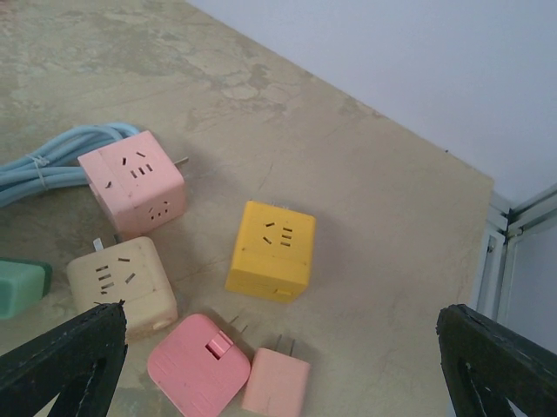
- Does the yellow socket cube at (273, 251) fit in 26 mm of space side to side? Reply YES or NO.
- NO
- Please determine how far apart the green charger at (23, 278) and the yellow socket cube at (273, 251) are. No need to be exact. Reply in plain English.
- Roughly 165 mm.
- Let me know the depth of the yellow socket cube at (273, 251). No need to be exact. Reply in plain English.
- 255 mm, roughly.
- What's the camera's distance to the beige cube socket? No need to be exact. Reply in plain English.
- I'd say 225 mm.
